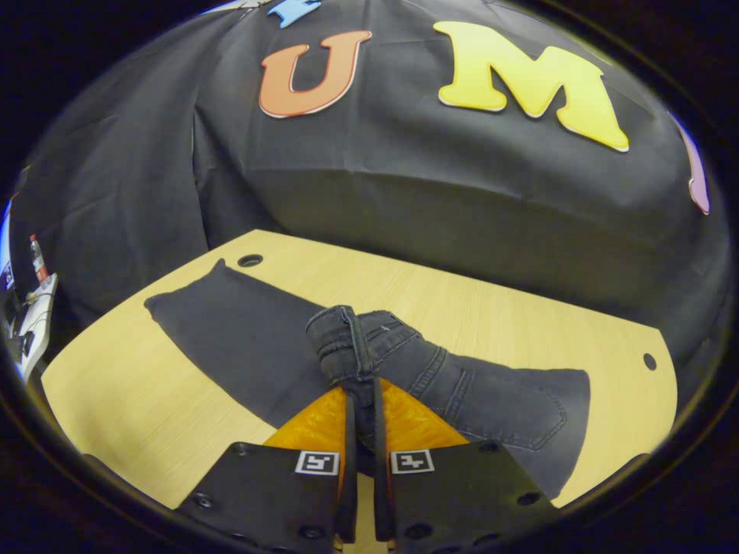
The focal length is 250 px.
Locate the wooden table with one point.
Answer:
(130, 400)

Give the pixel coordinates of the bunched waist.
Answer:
[338, 338]

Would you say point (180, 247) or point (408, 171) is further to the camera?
point (180, 247)

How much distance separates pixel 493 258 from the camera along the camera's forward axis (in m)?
0.425

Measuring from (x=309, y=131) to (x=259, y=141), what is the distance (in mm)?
157

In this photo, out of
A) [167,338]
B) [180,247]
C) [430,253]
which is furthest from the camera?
[180,247]

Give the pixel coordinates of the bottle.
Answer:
(38, 258)

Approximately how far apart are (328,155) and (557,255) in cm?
49.5

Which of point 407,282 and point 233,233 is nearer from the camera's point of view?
point 407,282

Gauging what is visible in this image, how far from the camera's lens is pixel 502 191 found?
0.356 metres

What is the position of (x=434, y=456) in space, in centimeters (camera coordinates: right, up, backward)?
(2.3, -6.8, -6.1)

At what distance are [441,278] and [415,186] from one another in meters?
0.193

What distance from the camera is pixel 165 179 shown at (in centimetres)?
51.0

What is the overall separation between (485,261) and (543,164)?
0.236 m

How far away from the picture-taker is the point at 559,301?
0.393m

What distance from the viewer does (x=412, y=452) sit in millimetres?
66

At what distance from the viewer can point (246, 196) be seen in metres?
0.582

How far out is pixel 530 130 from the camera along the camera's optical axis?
0.277m

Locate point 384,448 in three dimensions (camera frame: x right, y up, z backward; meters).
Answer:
(0.006, -0.073, -0.073)

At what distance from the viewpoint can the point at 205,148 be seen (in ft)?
1.727
